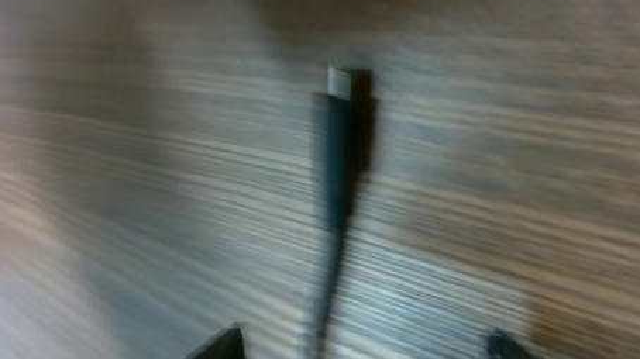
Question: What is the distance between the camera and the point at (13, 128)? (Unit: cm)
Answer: Approximately 20.8cm.

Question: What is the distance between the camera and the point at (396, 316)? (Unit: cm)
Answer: Approximately 11.3cm.

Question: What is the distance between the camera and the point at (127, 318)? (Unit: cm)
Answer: Approximately 18.5cm.

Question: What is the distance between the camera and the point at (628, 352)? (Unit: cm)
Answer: Approximately 8.3cm.

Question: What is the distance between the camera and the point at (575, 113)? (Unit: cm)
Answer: Approximately 8.2cm.

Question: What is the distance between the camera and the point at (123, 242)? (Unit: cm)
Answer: Approximately 17.6cm.

